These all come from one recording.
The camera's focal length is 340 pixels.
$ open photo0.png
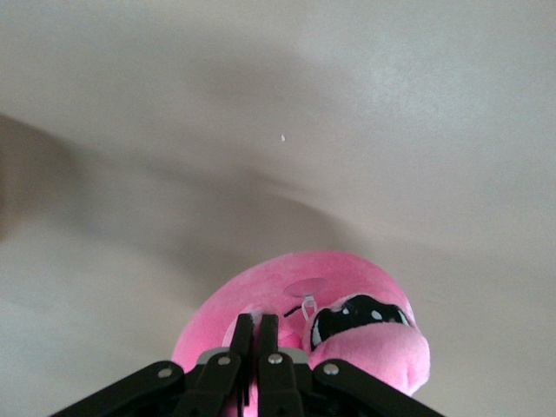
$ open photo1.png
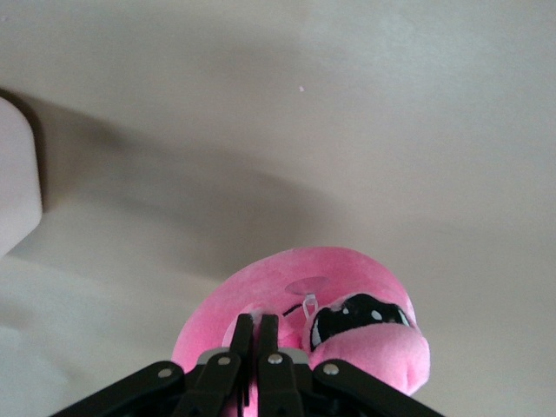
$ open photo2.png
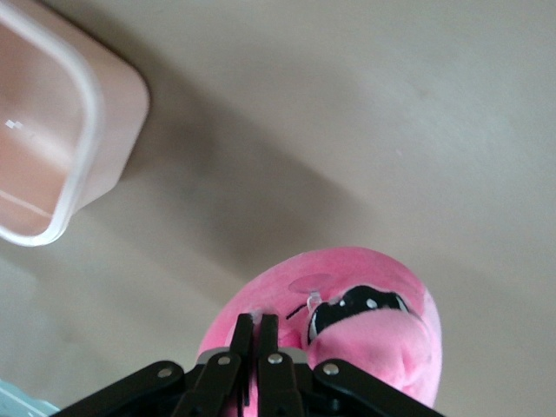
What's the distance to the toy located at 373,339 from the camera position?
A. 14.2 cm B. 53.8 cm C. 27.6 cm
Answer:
A
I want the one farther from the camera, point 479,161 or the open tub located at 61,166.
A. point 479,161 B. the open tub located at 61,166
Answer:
B
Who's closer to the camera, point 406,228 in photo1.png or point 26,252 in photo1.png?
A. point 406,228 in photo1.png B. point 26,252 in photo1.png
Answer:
A
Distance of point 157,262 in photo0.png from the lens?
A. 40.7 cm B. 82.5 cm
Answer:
A
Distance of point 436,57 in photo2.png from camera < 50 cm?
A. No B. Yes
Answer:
B
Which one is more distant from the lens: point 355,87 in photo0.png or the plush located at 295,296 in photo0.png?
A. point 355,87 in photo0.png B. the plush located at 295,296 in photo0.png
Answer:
A
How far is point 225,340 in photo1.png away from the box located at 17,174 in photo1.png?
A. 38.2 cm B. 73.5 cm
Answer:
A
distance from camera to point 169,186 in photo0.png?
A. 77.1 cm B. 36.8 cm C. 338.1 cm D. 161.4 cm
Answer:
B
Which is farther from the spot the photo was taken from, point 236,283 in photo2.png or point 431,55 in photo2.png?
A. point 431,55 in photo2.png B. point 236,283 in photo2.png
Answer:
B
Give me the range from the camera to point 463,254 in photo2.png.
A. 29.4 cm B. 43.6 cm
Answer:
B
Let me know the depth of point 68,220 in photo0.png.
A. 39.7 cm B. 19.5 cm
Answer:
A
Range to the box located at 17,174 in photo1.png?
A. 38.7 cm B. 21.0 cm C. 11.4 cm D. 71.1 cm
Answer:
A
